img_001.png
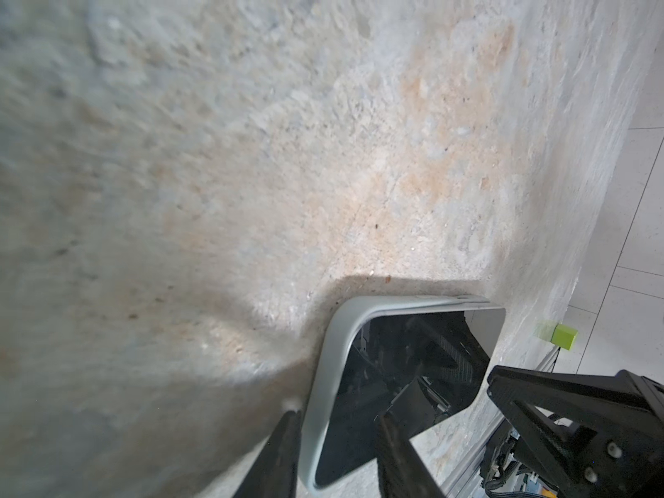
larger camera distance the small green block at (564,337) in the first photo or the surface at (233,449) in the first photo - the small green block at (564,337) in the first photo
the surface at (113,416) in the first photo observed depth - 0.062 metres
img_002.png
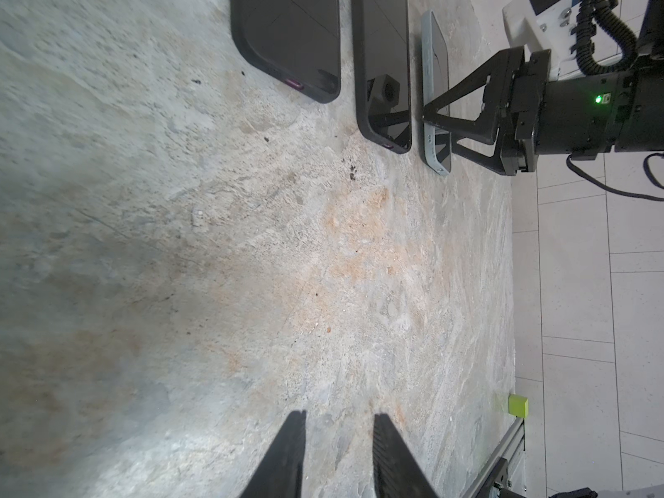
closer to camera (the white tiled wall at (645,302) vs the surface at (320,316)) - the surface at (320,316)
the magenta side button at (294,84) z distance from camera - 0.173 metres
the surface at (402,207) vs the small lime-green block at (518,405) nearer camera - the surface at (402,207)
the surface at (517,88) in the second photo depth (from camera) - 0.236 metres
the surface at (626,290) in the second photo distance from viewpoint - 0.550 metres
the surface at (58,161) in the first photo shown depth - 0.049 metres
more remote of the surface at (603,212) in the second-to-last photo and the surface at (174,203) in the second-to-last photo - the surface at (603,212) in the second-to-last photo
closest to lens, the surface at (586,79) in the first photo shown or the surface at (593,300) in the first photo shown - the surface at (586,79) in the first photo shown
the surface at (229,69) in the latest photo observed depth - 0.148 metres
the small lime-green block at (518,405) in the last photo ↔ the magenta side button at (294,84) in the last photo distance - 0.666 metres
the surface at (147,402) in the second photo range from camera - 0.109 metres
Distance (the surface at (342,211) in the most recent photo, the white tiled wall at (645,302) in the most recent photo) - 0.707 metres
